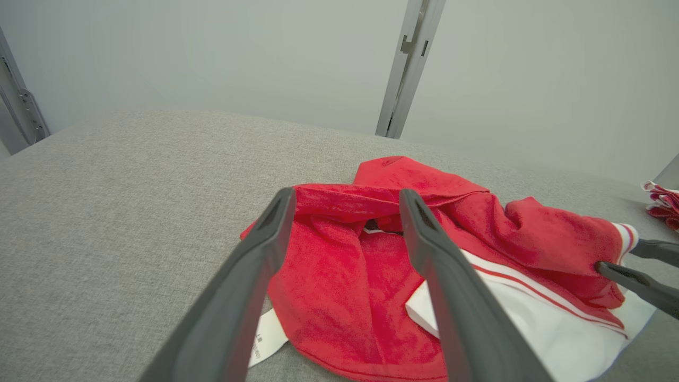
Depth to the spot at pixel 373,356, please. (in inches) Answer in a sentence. The estimated depth of the spot at pixel 373,356 from the camera is 6.0 inches.
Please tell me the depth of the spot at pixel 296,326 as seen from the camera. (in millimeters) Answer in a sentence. Seen from the camera, the spot at pixel 296,326 lies at a depth of 157 millimeters.
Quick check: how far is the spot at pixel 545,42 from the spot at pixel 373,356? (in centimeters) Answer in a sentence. The distance separating the spot at pixel 545,42 and the spot at pixel 373,356 is roughly 79.3 centimeters.
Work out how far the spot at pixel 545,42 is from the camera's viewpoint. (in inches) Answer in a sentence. In this image, the depth of the spot at pixel 545,42 is roughly 23.6 inches.
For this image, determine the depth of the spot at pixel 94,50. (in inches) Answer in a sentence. Along the camera's viewing axis, the spot at pixel 94,50 is 24.0 inches out.
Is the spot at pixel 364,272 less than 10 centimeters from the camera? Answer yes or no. No
